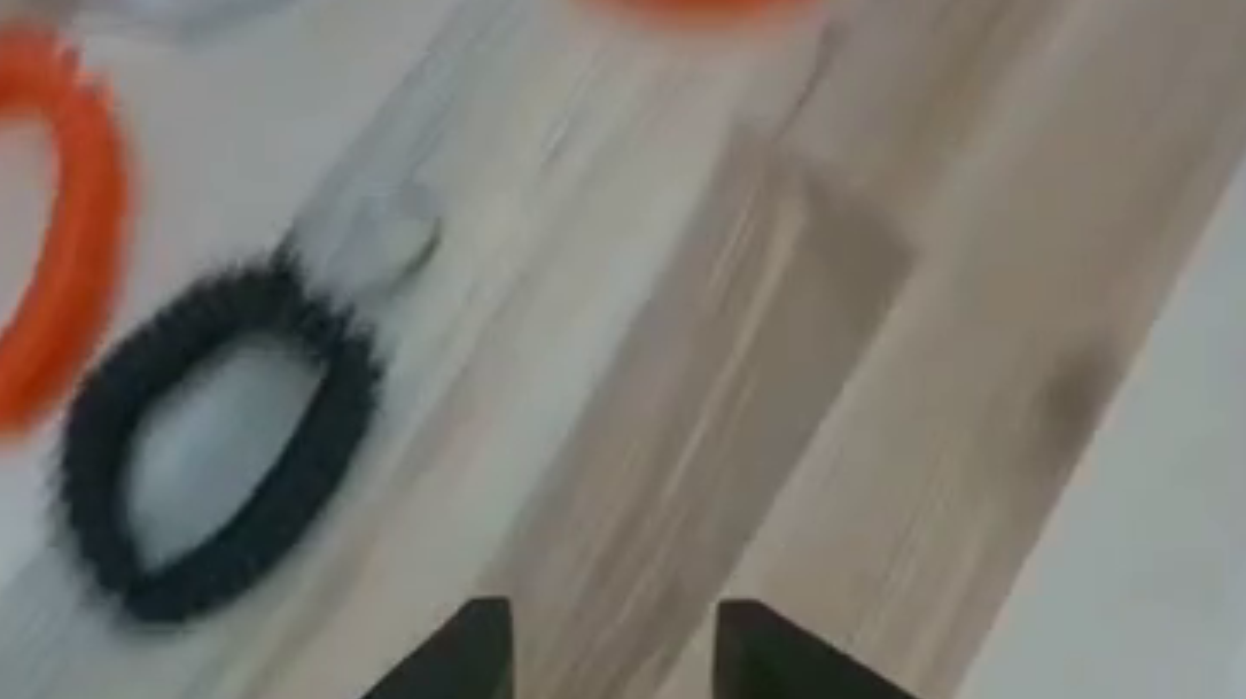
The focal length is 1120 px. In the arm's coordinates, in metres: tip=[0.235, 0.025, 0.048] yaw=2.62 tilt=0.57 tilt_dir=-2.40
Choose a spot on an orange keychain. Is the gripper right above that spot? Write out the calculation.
Orange keychain: at (5, 74)
Spot straight below the gripper: (509, 665)
Gap right in the picture ≈ -0.077 m
Gap up in the picture ≈ 0.085 m
Picture right, in the arm's axes = (cos(yaw), sin(yaw)) = (cos(2.62), sin(2.62)) = (-0.867, 0.498)
Picture up, in the arm's axes = (-sin(yaw), cos(yaw)) = (-0.498, -0.867)
Move = gap right · picture right + gap up · picture up = -0.077 · (-0.867, 0.498) + 0.085 · (-0.498, -0.867) = (0.024, -0.112) m
New position = tip + move = (0.235, 0.025) + (0.024, -0.112) = (0.259, -0.087) m
Distance to move = √(0.024² + (-0.112)²) = 0.115 m
Lined up (within 0.02 m)? 0.115 ≥ 0.02, so no
